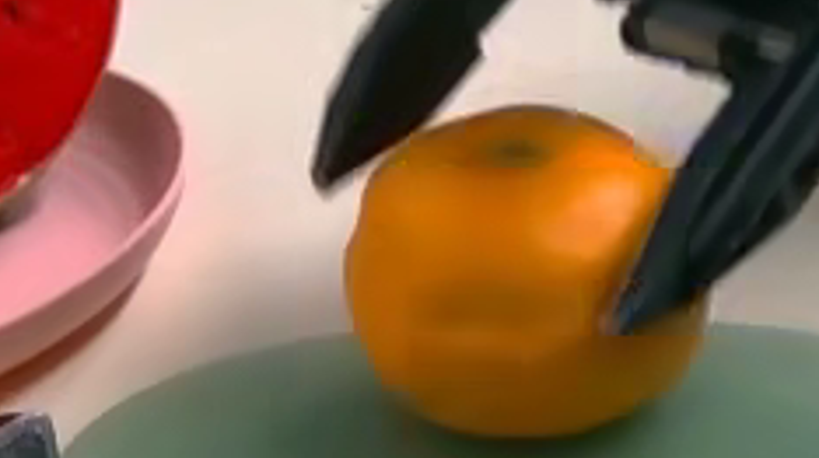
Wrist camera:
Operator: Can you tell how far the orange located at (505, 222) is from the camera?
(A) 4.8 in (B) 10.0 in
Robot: (B)
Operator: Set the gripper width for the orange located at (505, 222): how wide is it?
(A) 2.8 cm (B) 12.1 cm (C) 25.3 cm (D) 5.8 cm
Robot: (D)
